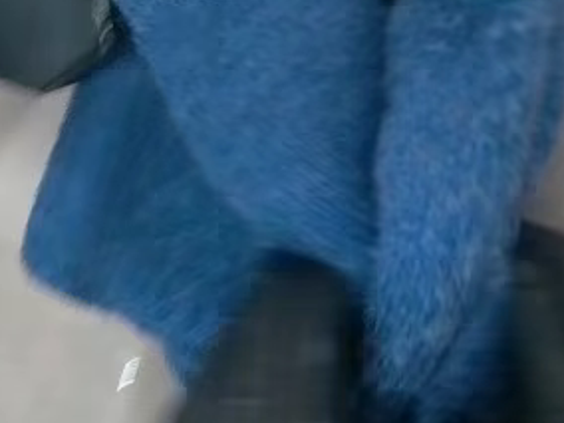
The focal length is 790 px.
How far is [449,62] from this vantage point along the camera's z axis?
72 mm

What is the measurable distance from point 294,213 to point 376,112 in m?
0.013

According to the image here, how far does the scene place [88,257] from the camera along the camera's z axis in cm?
10.9

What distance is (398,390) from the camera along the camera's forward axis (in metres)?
0.071

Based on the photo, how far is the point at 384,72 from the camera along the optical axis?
0.262 ft

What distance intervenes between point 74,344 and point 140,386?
0.020 m

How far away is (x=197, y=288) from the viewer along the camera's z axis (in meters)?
0.098

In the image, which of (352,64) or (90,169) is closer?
(352,64)

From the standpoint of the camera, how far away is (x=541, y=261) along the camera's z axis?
73 mm

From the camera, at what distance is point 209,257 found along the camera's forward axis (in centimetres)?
9.7

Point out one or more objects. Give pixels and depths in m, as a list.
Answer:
- sock [324,126]: 0.080 m

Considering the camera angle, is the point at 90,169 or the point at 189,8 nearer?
the point at 189,8

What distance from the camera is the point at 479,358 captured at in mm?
72

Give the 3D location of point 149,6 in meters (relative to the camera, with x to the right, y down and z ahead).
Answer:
(-0.015, -0.023, 0.087)

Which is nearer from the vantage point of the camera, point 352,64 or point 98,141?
point 352,64

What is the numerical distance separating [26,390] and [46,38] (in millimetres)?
73

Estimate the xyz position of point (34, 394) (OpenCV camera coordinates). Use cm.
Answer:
(-4.9, 3.6, 16.1)
